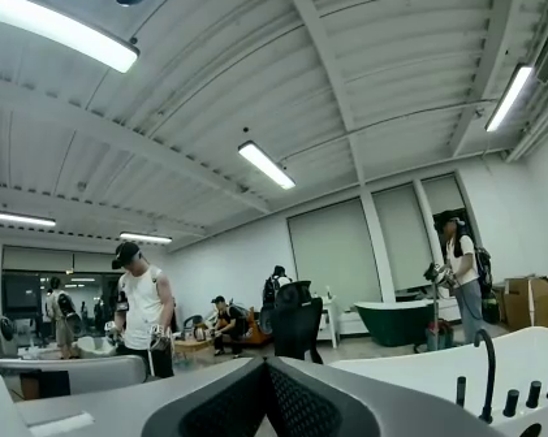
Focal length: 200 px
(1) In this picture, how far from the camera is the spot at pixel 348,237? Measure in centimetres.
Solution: I'd say 341.9 cm.
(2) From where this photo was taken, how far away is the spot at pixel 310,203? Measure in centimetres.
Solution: Roughly 384.5 cm.
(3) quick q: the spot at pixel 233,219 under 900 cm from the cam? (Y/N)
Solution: Y
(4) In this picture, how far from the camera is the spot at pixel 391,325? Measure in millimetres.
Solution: Approximately 2122 mm.
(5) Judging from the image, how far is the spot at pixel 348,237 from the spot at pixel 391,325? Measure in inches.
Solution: About 66.1 in.
